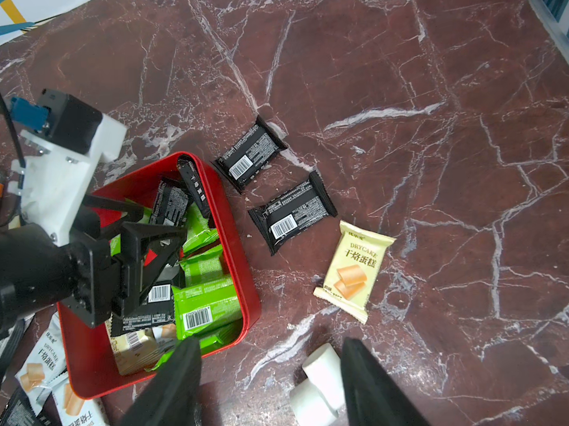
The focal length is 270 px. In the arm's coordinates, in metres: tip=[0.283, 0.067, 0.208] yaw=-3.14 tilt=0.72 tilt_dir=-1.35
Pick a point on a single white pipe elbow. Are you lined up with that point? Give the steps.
Single white pipe elbow: pixel (315, 397)
Going straight down, the gripper lands at: (304, 297)
Error right in the picture: about 0.010 m
Error up in the picture: about -0.076 m
Picture right, in the arm's axes = (cos(yaw), sin(yaw)) = (cos(-3.14), sin(-3.14)) = (-1.000, -0.002)
Picture up, in the arm's axes = (-sin(yaw), cos(yaw)) = (0.002, -1.000)
Move = error right * picture right + error up * picture up = 0.010 * (-1.000, -0.002) + (-0.076) * (0.002, -1.000) = (-0.010, 0.076) m
Goal = tip + move = (0.283, 0.067) + (-0.010, 0.076) = (0.273, 0.143) m
Length of the move = sqrt((-0.010)^2 + 0.076^2) = 0.077 m
Lined up (within 0.02 m)? 0.077 >= 0.02, so no
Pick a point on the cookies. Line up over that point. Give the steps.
Cookies: pixel (206, 312)
Going straight down, the gripper lands at: (304, 297)
Error right in the picture: about -0.095 m
Error up in the picture: about -0.012 m
Picture right, in the arm's axes = (cos(yaw), sin(yaw)) = (cos(-3.14), sin(-3.14)) = (-1.000, -0.002)
Picture up, in the arm's axes = (-sin(yaw), cos(yaw)) = (0.002, -1.000)
Move = error right * picture right + error up * picture up = -0.095 * (-1.000, -0.002) + (-0.012) * (0.002, -1.000) = (0.095, 0.012) m
Goal = tip + move = (0.283, 0.067) + (0.095, 0.012) = (0.378, 0.079) m
Length of the move = sqrt(0.095^2 + 0.012^2) = 0.096 m
Lined up before moving (within 0.02 m)? 0.096 >= 0.02, so no
